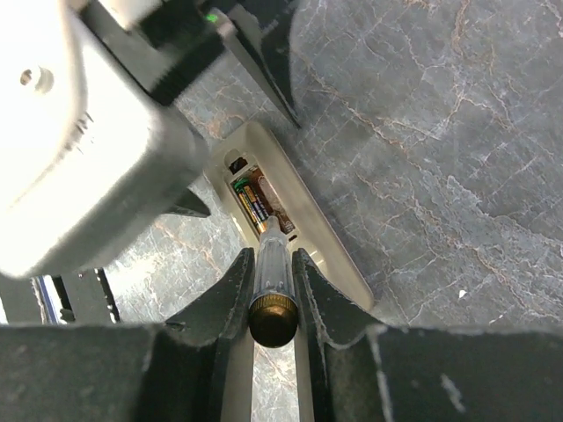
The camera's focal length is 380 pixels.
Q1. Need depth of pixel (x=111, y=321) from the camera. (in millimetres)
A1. 287

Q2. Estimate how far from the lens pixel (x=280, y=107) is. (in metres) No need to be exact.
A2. 0.20

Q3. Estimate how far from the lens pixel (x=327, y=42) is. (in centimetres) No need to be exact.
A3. 23

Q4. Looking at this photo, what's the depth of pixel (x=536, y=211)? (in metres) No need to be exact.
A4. 0.19

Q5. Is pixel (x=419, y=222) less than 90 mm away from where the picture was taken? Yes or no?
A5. No.

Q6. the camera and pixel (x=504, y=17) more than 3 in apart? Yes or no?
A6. Yes.

